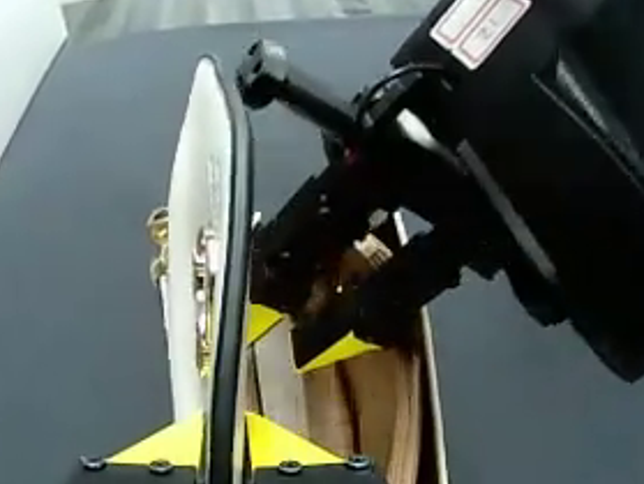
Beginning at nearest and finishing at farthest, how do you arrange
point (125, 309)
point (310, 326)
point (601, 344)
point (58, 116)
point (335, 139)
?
point (601, 344) < point (335, 139) < point (310, 326) < point (125, 309) < point (58, 116)

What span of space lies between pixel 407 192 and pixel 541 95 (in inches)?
2.26

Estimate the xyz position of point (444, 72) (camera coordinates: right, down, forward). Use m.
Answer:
(0.034, -0.044, 0.122)

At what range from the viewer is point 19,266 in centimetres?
37.0

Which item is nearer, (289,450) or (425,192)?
(289,450)

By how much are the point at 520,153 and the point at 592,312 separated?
0.118 feet

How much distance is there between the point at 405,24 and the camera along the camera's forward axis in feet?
2.32

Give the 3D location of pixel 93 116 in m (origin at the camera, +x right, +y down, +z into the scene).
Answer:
(-0.265, -0.152, 0.518)

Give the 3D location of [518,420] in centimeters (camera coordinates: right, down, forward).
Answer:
(14.6, 12.5, 31.5)

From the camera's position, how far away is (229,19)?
69.4cm

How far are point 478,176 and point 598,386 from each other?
321 mm

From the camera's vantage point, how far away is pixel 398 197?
14.9cm

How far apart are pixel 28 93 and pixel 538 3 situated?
625 millimetres

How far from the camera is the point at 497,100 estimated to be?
0.11 m

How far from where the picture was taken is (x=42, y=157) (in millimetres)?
466

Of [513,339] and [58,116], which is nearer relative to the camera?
[513,339]

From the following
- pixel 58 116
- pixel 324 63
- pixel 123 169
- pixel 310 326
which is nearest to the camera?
pixel 310 326

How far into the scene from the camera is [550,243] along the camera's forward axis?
91 mm

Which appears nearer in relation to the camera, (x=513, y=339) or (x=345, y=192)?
(x=345, y=192)

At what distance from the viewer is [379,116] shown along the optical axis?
0.13m

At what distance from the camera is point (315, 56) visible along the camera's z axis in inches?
24.36

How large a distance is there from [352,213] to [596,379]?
0.30m

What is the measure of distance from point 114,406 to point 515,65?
31.2 cm
